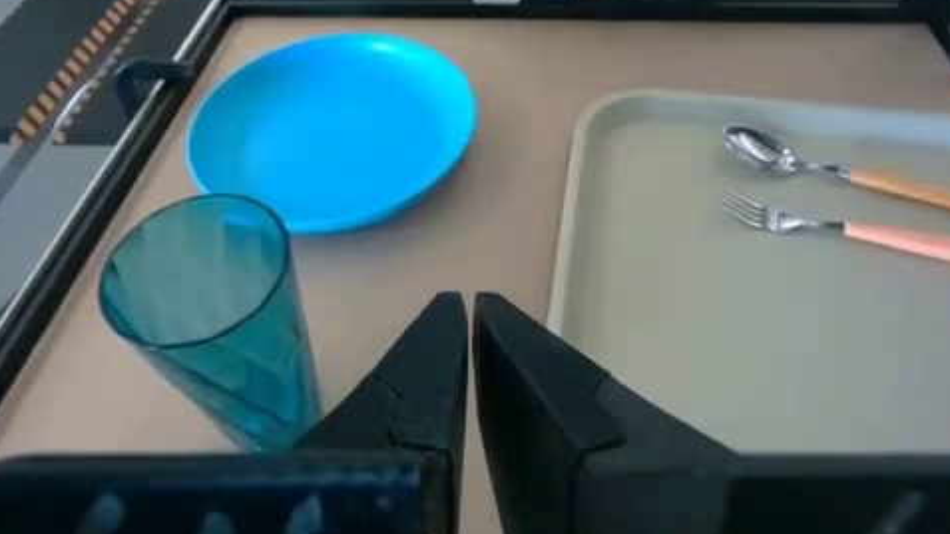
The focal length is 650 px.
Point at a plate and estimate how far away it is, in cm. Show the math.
Location: (331, 132)
Endpoints: (190, 133), (473, 133)
Span in the image = 473 − 190 = 283 px
Real span ≈ 25.4 cm
Distance from the camera = focal length × real span ÷ span in the image = 650 × 25.4 ÷ 283 = 58.3 cm
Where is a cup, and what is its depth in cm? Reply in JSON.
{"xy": [198, 283], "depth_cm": 35.6}
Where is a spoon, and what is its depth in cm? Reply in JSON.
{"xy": [755, 148], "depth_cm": 54.7}
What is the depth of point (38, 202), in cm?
199.7
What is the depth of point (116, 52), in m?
2.54
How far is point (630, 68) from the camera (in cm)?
65.2
